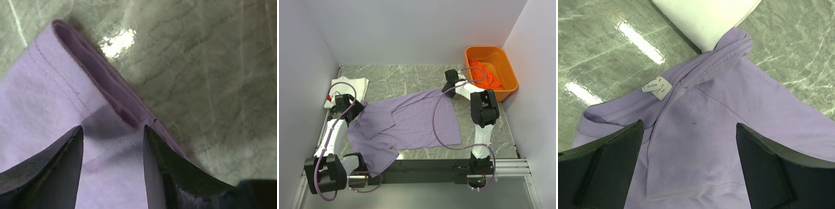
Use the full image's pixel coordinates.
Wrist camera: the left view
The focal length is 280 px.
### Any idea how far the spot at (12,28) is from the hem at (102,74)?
59 mm

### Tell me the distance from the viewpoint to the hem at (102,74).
145 mm

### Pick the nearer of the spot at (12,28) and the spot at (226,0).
the spot at (226,0)

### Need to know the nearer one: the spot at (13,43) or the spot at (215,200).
the spot at (215,200)

